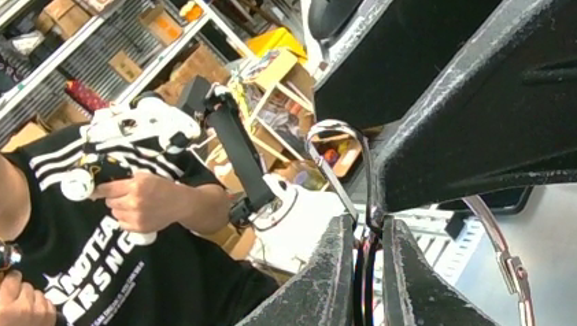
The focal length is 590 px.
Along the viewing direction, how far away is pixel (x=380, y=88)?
14.2 cm.
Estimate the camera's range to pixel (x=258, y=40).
407.0 cm.
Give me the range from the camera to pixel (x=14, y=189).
93.5 cm.
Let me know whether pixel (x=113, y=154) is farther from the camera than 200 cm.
No.
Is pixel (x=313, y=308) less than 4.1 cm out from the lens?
No.
